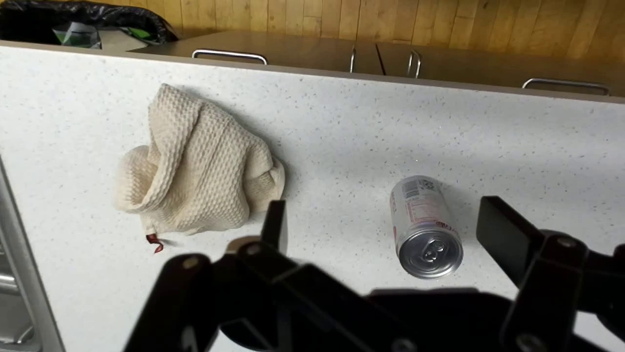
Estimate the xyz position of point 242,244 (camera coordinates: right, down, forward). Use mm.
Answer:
(-24, 23, 119)

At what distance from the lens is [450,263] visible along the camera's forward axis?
1.001 ft

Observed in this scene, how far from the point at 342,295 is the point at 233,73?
325 millimetres

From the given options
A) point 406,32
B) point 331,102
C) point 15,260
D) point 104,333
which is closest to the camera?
point 331,102

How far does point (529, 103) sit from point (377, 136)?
14.8 centimetres

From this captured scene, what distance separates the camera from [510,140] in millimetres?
365

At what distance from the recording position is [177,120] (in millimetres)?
340

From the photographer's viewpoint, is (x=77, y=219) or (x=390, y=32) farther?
(x=390, y=32)

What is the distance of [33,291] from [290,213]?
43.0cm

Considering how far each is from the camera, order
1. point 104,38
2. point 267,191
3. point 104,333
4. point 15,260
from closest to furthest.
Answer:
point 267,191, point 15,260, point 104,333, point 104,38

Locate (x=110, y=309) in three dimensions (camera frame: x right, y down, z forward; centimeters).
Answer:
(-31.0, 20.1, 54.2)

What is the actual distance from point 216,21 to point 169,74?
1.002 m

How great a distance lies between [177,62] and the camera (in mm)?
373

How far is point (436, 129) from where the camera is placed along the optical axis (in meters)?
0.369

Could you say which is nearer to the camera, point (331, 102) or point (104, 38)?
point (331, 102)

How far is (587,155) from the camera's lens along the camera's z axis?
362 millimetres

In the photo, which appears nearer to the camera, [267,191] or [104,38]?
[267,191]

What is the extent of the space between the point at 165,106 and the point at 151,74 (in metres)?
0.066

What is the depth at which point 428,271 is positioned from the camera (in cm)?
30.6

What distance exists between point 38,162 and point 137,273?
0.619ft

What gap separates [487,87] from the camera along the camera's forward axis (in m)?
0.357

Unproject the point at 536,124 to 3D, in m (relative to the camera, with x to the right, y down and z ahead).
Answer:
(0.220, -0.052, 0.355)

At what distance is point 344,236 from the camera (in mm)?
437
